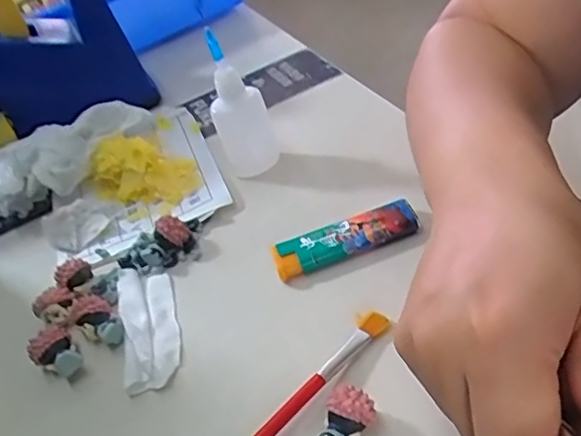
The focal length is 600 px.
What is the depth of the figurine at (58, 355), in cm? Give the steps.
Endpoints: (38, 332), (76, 373)
Actual size ≈ 2.8 cm
Apparent size = √((76 - 38)² + (373 - 332)²) = 56 px
Distance from the camera = focal length × actual size / apparent size = 600 × 2.8 / 56 = 30.0 cm
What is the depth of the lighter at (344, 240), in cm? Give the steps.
Endpoints: (275, 264), (415, 213)
Actual size ≈ 8.0 cm
Apparent size = √((415 - 275)² + (264 - 213)²) = 149 px
Distance from the camera = focal length × actual size / apparent size = 600 × 8.0 / 149 = 32.2 cm
